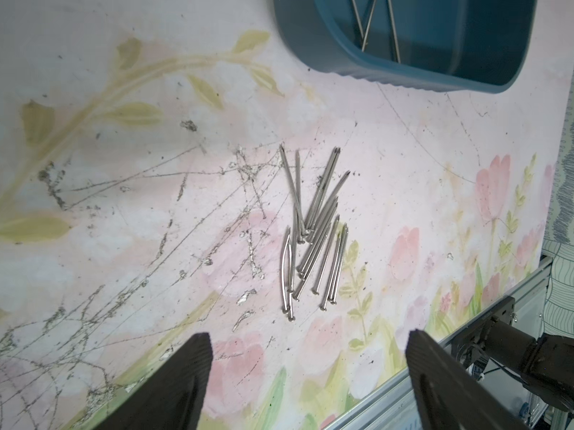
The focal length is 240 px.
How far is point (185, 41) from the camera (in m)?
0.150
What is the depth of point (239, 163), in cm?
17.9
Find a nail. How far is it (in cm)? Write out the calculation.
Location: (331, 236)
Opposite edges: (314, 294), (337, 215)
Apparent span = √((337 − 314)² + (294 − 215)²) = 82 px
True span ≈ 7.5 cm
Depth = focal length × true span ÷ apparent span = 240 × 7.5 ÷ 82 = 22.0 cm
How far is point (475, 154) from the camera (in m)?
0.337
